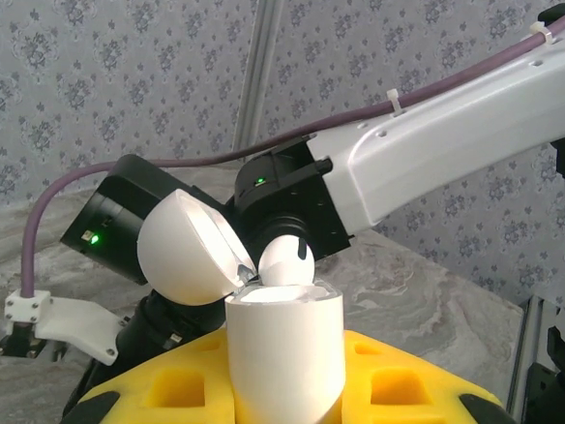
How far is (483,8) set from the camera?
643 mm

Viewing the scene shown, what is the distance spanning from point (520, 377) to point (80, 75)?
31.35 inches

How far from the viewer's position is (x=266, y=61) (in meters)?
0.910

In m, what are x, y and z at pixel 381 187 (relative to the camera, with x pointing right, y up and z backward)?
(0.060, 0.015, -0.229)

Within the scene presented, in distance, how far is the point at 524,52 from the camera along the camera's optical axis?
221mm

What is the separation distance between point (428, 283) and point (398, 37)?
1.545 ft

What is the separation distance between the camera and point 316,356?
6.0cm

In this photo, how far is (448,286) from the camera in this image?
2.195ft

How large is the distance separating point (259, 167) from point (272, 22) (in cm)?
73.7

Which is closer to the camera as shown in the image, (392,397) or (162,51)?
(392,397)

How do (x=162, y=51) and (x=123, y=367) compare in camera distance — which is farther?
(x=162, y=51)

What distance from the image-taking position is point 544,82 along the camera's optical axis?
0.209 meters

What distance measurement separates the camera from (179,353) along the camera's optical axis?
0.077m

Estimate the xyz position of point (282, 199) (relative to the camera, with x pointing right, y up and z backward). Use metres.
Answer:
(0.000, 0.007, -0.223)

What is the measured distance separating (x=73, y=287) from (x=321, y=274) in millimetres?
355

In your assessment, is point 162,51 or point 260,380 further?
point 162,51

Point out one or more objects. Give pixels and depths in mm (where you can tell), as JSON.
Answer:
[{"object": "lid", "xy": [183, 251]}, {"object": "white charging case", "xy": [282, 337], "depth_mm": 60}, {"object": "white earbud", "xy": [285, 261], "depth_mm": 91}]

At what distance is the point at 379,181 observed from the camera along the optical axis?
22.7 cm
